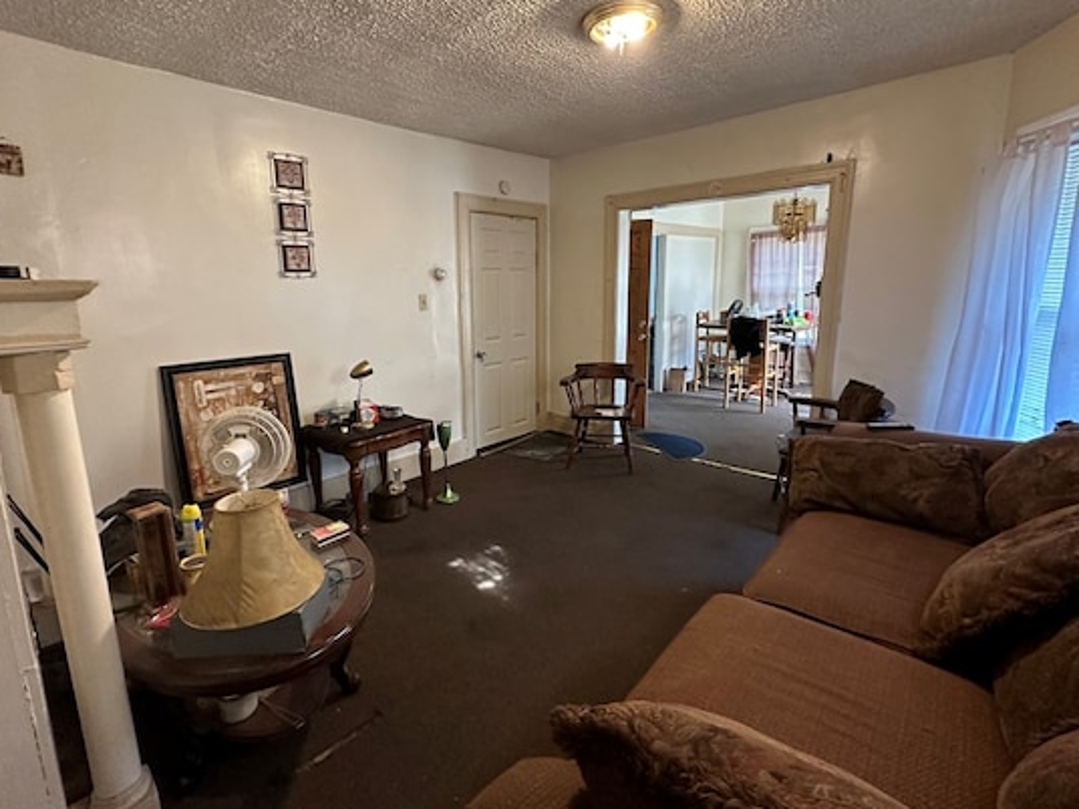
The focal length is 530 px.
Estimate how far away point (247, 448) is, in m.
1.894
